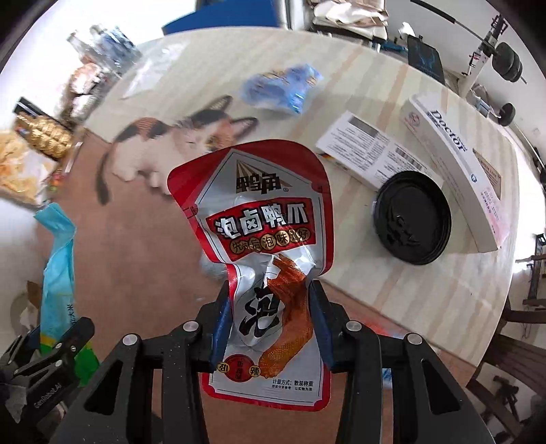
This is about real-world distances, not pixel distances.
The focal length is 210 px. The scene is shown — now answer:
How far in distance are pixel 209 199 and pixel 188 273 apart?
0.134 m

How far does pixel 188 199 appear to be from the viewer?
0.097 m

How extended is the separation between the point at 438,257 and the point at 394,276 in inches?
1.90

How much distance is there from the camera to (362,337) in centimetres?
6.4

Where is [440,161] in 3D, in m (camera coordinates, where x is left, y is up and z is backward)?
(-0.194, 0.081, -0.172)

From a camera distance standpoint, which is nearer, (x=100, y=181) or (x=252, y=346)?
(x=252, y=346)

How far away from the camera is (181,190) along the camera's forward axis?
3.78 inches

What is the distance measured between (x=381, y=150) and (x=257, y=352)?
0.707ft

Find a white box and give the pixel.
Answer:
(454,164)

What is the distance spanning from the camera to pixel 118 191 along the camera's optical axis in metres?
0.246

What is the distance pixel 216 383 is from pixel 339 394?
14.5 centimetres

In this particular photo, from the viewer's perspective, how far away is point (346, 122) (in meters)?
0.203

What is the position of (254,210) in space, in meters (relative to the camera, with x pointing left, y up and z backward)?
(0.008, 0.010, -0.098)

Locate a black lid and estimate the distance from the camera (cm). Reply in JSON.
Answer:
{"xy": [411, 219], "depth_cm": 16.2}

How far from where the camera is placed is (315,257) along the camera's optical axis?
0.103 meters

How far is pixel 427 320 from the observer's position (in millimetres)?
155

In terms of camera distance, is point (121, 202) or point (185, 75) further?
point (185, 75)

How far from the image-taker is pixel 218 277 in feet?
0.650

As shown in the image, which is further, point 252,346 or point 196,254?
point 196,254
